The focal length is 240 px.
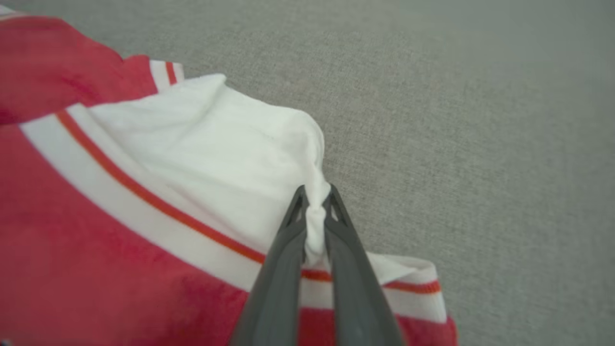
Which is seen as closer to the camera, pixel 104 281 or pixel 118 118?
pixel 104 281

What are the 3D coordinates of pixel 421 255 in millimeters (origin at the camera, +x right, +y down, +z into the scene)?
(53, 38, 109)

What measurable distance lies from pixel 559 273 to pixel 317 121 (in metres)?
0.146

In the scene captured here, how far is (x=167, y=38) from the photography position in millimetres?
153

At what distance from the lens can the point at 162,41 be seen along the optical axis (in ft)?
0.495

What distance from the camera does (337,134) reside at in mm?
132

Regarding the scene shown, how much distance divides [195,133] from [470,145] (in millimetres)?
155

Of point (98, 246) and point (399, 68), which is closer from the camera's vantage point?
point (98, 246)

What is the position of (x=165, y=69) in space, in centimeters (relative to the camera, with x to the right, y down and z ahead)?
(-8.3, -6.0, 13.8)

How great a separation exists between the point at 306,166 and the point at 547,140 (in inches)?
6.42

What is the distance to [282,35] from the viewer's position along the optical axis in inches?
6.52

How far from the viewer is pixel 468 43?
192 millimetres

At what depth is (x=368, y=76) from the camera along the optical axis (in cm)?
15.6

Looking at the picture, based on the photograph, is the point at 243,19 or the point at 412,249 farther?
the point at 243,19

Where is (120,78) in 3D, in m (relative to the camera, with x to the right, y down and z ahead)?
(-0.105, -0.053, 0.131)

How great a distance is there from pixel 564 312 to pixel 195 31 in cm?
26.1

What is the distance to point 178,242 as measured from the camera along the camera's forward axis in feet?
0.344

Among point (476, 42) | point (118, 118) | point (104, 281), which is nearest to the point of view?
point (104, 281)

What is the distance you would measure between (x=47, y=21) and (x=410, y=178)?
0.249 metres

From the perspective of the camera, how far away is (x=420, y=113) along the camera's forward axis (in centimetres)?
14.7

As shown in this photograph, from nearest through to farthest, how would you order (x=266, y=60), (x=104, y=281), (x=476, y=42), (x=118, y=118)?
(x=104, y=281)
(x=118, y=118)
(x=266, y=60)
(x=476, y=42)

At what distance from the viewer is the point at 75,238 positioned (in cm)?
10.1

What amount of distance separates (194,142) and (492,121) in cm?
18.0
